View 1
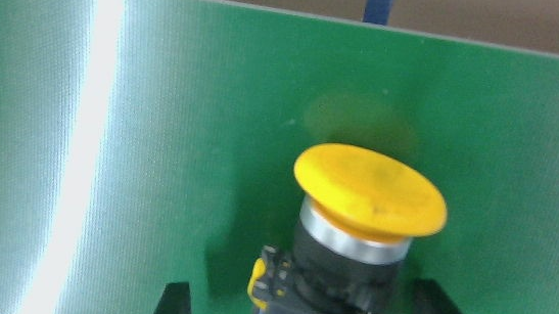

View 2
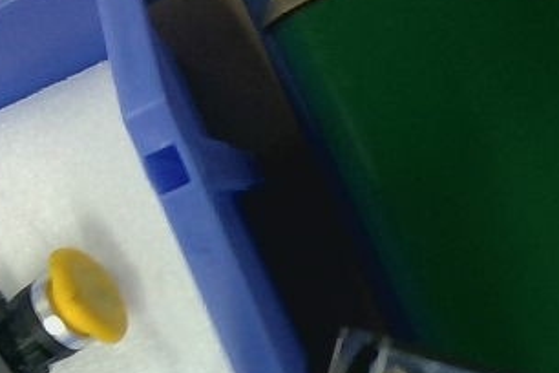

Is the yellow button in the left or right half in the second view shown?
Left.
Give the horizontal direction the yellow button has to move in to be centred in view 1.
Left.
